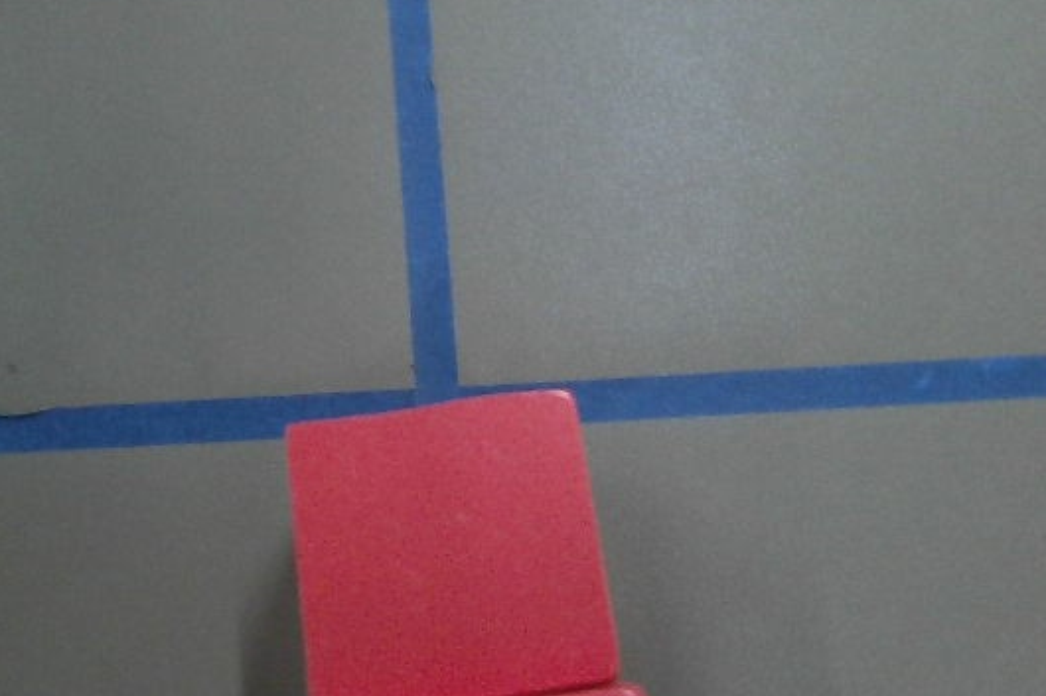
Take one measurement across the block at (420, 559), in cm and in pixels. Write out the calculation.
Real size ≈ 4.9 cm
Edges: (300, 577), (597, 533)
Size in the image = √((597 − 300)² + (577 − 533)²) = 300 px
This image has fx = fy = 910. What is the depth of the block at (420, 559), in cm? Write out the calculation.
Depth = focal length × real size ÷ size in the image = 910 × 4.9 ÷ 300 = 14.9 cm
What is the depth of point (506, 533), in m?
0.150
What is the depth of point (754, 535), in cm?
20.0
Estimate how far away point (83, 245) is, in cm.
21.6
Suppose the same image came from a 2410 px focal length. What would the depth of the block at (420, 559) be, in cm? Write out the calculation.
Depth = focal length × real size ÷ size in the image = 2410 × 4.9 ÷ 300 = 39.4 cm
